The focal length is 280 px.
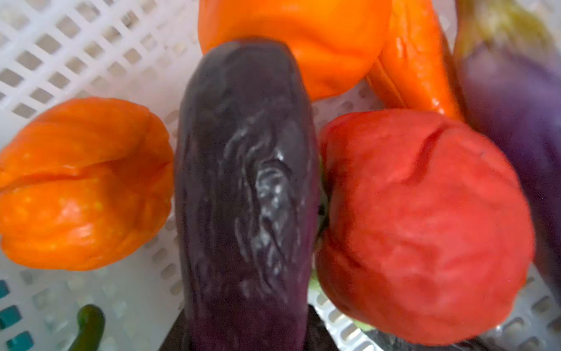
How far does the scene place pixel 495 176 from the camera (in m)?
0.090

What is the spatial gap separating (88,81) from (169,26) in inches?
1.74

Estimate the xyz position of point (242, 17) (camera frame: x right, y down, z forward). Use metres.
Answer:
(-0.011, -0.042, 0.077)

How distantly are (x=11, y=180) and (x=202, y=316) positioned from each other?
84mm

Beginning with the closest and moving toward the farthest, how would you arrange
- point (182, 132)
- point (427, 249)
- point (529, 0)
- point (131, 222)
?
point (182, 132), point (427, 249), point (131, 222), point (529, 0)

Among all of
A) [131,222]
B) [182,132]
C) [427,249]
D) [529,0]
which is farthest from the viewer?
[529,0]

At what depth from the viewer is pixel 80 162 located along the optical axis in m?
0.090

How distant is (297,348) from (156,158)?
9.2 centimetres

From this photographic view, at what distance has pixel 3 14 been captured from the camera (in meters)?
0.083

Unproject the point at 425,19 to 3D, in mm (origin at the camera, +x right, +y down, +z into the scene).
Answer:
(56, -57, 114)

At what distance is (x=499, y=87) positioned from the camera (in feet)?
0.355

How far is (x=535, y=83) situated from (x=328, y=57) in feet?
0.243

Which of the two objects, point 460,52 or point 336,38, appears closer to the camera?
point 336,38

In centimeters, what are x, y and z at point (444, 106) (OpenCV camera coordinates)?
(6.3, -2.6, 11.7)

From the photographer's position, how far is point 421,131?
0.301 feet

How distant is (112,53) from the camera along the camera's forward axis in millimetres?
116

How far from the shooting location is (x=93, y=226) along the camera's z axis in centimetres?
9.4

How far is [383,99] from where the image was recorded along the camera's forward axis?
128mm

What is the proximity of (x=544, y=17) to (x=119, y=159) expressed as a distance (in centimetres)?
18.3

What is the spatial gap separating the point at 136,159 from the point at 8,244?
0.169ft

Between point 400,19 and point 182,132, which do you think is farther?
point 400,19

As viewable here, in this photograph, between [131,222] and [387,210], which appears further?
[131,222]

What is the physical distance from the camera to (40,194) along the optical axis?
87mm
